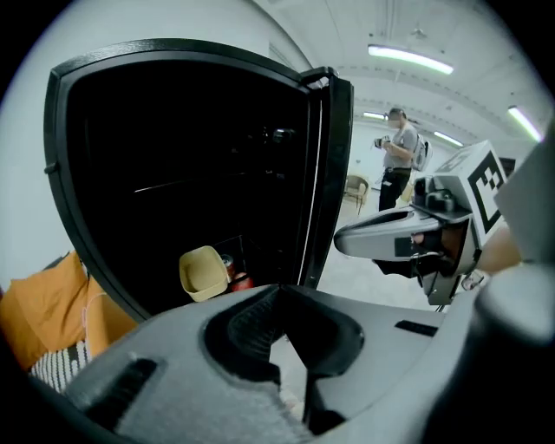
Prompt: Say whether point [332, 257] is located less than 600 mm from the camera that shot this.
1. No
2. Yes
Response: 1. No

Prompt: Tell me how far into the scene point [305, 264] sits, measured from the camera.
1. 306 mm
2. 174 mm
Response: 1. 306 mm

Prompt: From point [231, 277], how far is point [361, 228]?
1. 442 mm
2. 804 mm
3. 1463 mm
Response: 1. 442 mm

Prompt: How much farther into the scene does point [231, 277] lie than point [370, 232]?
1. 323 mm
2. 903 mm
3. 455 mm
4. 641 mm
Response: 1. 323 mm

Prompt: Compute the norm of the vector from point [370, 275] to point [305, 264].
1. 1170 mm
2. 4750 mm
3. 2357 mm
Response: 1. 1170 mm

